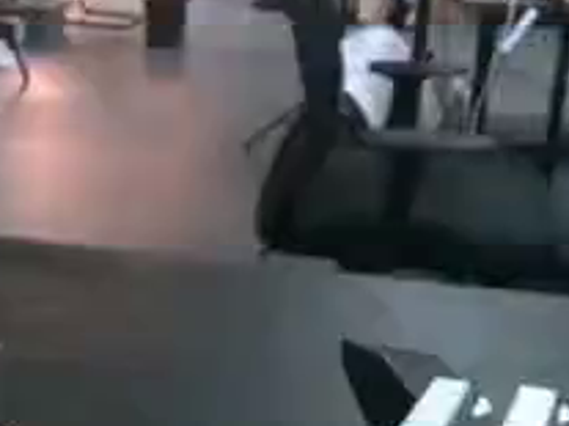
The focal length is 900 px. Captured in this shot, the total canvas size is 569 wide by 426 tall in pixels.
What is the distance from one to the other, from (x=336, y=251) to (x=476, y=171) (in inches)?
13.46

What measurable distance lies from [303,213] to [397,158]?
206mm

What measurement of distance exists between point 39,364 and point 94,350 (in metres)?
0.033

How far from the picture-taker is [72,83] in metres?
4.444

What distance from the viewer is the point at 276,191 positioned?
1664 millimetres

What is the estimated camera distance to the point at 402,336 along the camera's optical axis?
545 millimetres

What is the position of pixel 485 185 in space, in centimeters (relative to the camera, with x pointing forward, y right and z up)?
(171.1, 35.6, 5.3)

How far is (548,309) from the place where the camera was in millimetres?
596

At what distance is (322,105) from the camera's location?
157.1 centimetres

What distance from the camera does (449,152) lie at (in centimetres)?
146.7

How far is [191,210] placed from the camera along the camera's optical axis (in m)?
3.026

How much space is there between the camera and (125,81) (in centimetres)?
457.1

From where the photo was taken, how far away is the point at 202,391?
0.472m

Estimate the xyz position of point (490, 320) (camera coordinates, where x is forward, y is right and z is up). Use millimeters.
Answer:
(574, 121, -63)

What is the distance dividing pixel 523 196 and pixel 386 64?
16.34 inches

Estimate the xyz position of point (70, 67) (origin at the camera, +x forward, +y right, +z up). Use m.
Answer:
(4.740, -1.166, 0.790)

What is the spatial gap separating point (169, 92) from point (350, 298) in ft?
13.003
